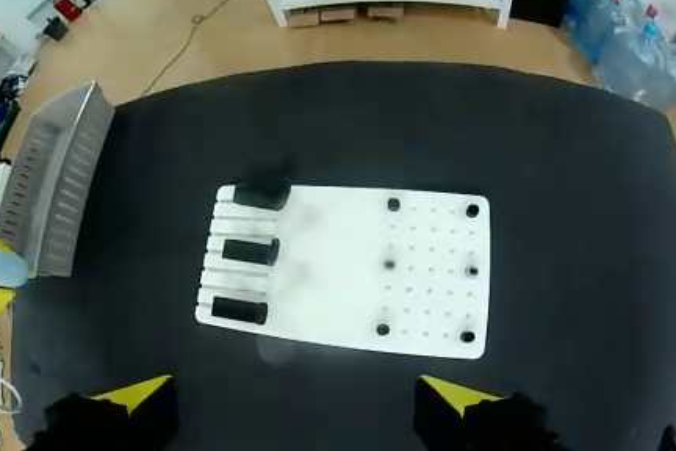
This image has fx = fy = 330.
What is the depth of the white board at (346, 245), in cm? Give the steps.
Physical size ≈ 15.7 cm
Opposite edges: (339, 346), (351, 188)
Size in the image = sqrt((351 - 339)^2 + (346 - 188)^2) = 158 px
Depth = focal length * physical size / size in the image = 330 * 15.7 / 158 = 32.8 cm
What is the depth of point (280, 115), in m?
0.378
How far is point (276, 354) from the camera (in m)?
0.325
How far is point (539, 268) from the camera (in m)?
0.270
